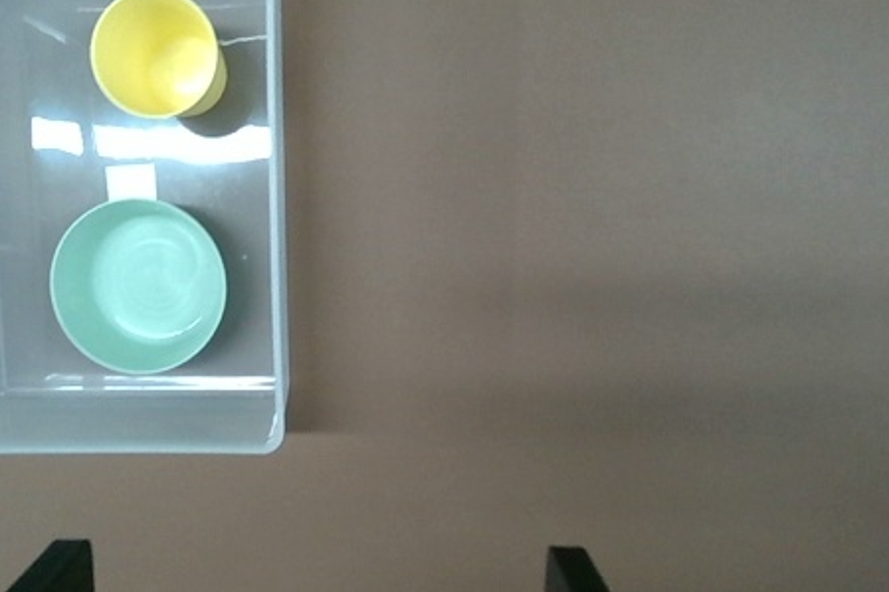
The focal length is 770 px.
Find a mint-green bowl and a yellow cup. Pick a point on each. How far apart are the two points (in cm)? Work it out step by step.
Mint-green bowl: pixel (137, 266), depth ~ 56.1 cm
Yellow cup: pixel (159, 64), depth ~ 54.0 cm
Offset in the image plane ~ 14.3 cm
Depth offset = 56.1 - 54.0 = 2.1 cm
Straight-line distance = sqrt(offset in the image plane**2 + depth offset**2) = sqrt(14.3**2 + 2.1**2) = 14.5 cm
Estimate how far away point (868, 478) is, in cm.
56.9
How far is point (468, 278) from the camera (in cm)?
55.7
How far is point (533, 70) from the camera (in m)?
0.537
